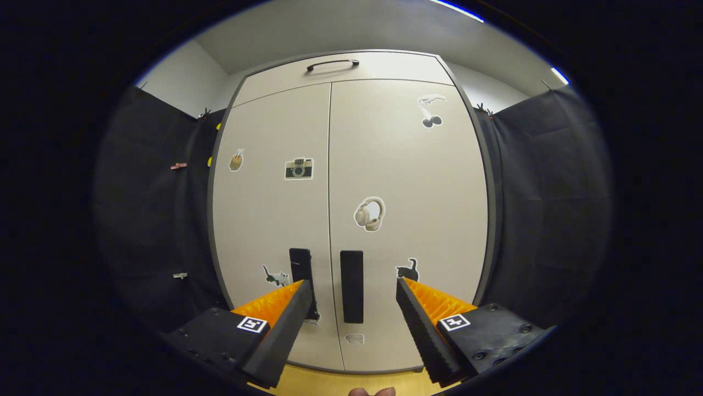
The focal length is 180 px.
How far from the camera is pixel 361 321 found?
0.239 meters

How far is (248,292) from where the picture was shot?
27.8 centimetres

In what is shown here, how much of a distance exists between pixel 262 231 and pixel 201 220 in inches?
16.77

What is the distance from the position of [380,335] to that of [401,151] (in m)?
0.366

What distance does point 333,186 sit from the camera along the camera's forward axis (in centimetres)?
26.2

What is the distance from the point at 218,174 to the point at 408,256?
15.90 inches

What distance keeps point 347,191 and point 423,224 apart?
0.124 m

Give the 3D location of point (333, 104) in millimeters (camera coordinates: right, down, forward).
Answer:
(-36, -203, 278)

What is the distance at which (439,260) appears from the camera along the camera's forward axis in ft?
0.766

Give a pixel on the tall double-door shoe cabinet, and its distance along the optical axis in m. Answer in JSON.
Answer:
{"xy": [352, 208], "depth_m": 0.255}

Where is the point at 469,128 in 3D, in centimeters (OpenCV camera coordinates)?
(20.8, -14.9, 24.1)

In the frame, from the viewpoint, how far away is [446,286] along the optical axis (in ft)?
0.748

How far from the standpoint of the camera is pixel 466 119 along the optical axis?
0.243 m

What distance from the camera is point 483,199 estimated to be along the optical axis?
0.230 metres

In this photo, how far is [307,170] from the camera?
0.270 m
